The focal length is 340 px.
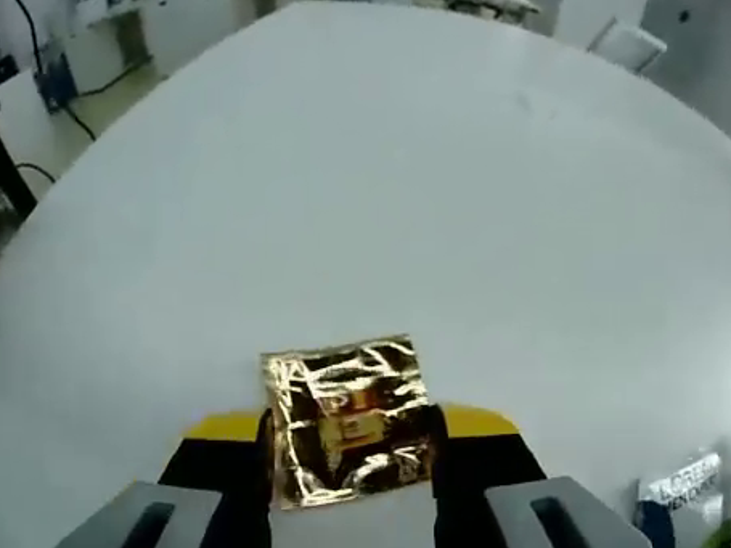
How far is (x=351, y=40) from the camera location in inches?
16.23

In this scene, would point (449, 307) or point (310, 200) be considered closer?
point (449, 307)

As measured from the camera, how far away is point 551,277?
177 mm

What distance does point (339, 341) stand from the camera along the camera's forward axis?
0.494 ft

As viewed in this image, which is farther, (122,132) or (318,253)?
(122,132)

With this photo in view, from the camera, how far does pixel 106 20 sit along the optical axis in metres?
1.66

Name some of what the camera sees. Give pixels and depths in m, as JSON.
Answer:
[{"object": "crinkled gold foil sachet", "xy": [347, 420], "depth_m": 0.124}, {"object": "round white table", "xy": [437, 190], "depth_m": 0.214}]

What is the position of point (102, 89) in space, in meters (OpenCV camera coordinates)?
(-2.356, -1.673, 2.040)

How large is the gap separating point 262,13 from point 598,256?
2.68 m

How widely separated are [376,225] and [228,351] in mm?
105

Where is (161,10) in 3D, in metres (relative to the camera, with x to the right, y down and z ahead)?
(-1.392, -1.850, 1.515)

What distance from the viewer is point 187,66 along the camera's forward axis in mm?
367

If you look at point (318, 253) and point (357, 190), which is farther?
point (357, 190)

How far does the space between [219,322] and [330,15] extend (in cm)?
67.4

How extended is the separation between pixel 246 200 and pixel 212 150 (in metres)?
0.07

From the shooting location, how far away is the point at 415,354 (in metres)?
0.15

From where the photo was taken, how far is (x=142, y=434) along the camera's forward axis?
115 mm

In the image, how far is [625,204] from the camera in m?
0.23
